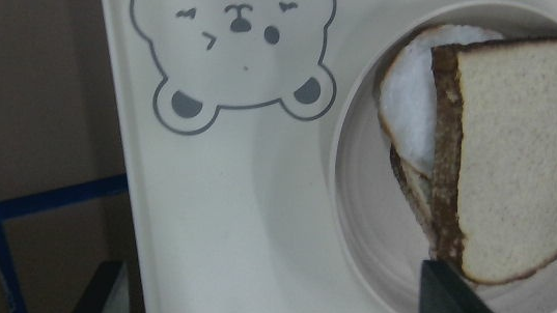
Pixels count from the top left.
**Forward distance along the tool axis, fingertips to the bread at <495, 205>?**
It's 8.7 centimeters.

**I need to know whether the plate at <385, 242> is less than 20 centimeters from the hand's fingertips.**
Yes.

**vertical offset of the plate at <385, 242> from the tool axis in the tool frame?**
You'd move 3.6 centimeters down.

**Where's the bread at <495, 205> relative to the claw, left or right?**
For the bread at <495, 205>, it's right.

